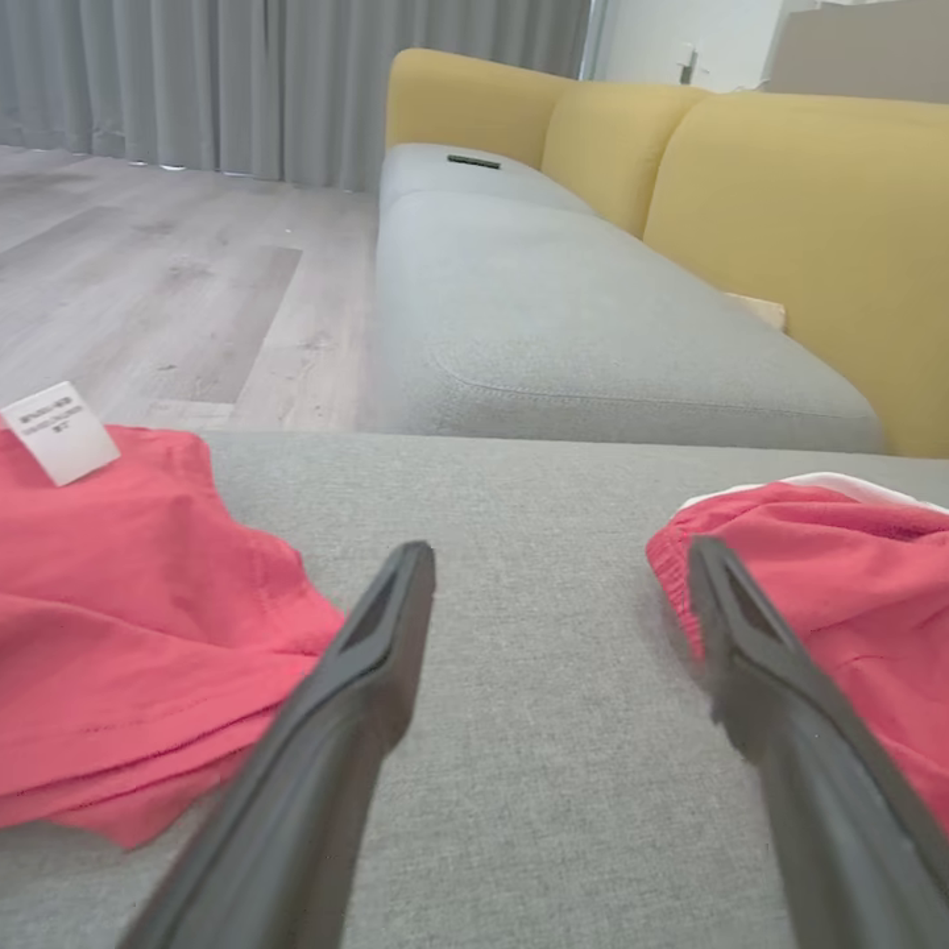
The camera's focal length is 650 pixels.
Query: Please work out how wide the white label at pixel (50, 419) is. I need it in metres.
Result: 0.024
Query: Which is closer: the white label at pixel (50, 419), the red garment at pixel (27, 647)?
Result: red garment
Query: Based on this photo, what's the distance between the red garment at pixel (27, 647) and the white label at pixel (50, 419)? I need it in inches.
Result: 3.8
